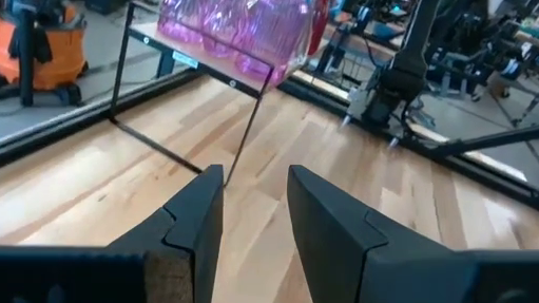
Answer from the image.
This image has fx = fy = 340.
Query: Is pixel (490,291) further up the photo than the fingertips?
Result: no
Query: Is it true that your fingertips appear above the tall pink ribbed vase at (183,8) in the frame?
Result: no
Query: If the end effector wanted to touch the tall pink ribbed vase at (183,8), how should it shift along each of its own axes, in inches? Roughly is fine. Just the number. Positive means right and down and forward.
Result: (-3, -2, 14)
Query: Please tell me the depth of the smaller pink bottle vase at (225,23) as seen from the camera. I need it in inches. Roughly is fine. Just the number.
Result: 16
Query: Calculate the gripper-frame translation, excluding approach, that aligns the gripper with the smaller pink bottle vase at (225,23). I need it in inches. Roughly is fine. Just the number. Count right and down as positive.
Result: (-1, -1)
